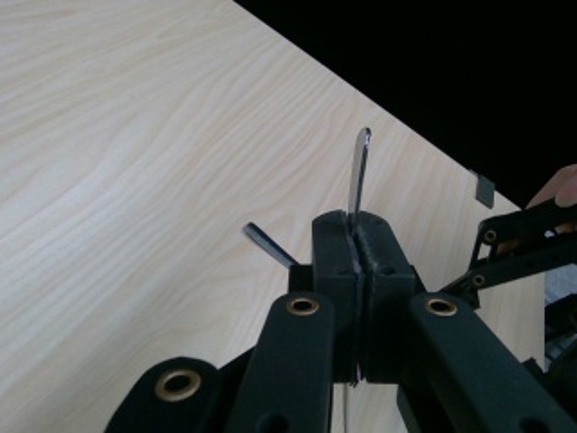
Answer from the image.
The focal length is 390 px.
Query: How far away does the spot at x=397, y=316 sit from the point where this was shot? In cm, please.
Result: The camera is 7.9 cm from the spot at x=397, y=316.
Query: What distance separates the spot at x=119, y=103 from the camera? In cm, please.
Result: The camera is 29.4 cm from the spot at x=119, y=103.
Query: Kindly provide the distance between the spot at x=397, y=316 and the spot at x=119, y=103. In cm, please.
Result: It comes to 28.0 cm.
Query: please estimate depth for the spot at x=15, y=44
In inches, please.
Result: Roughly 11.4 in.
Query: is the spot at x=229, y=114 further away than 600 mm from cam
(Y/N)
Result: N
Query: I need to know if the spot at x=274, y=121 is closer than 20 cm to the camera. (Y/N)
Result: N
